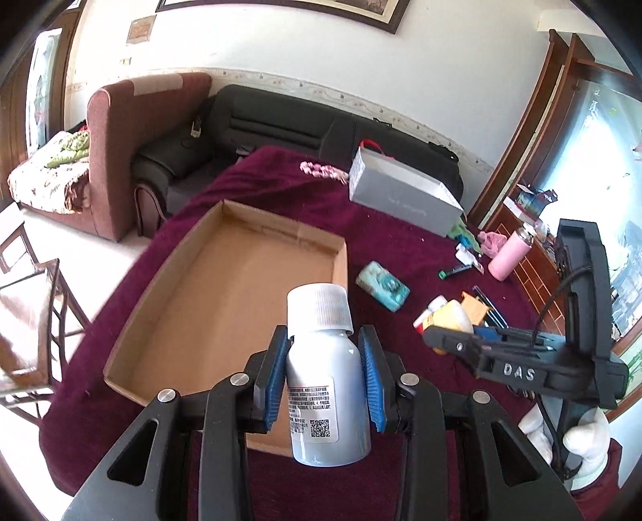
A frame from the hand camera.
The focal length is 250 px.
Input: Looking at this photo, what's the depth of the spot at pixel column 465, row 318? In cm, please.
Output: 18.5 centimeters
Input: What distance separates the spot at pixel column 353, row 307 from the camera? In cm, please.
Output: 33.2 centimeters
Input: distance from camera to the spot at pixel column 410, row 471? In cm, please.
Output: 4.1 centimeters
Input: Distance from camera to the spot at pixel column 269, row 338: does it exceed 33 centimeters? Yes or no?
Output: no
